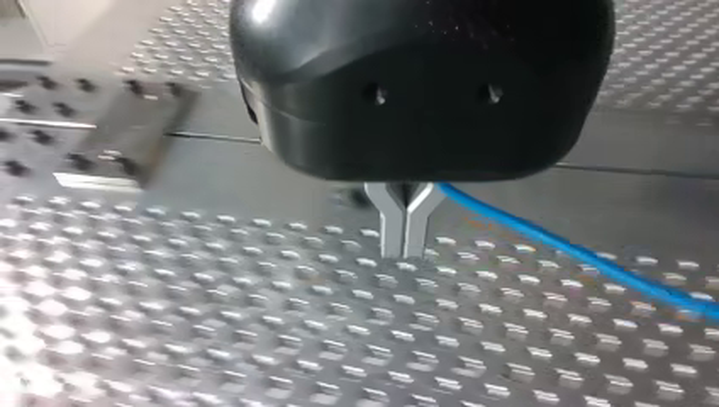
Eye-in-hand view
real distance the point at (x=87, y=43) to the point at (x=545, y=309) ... 0.403 m
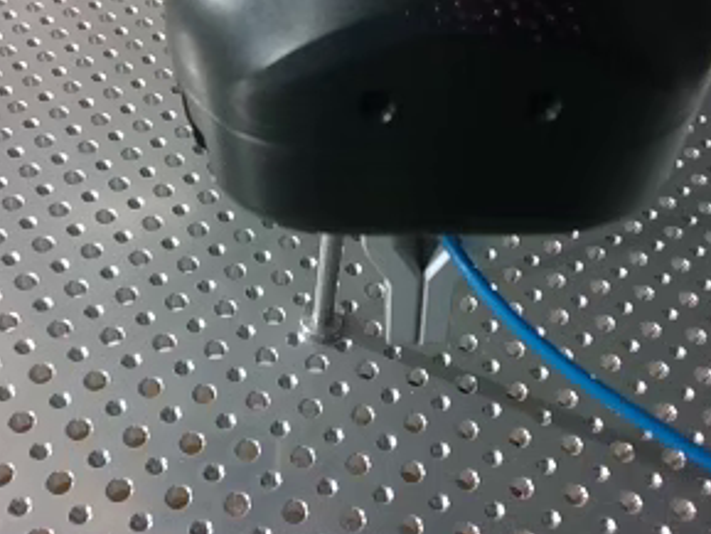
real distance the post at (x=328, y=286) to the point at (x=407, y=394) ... 0.053 m
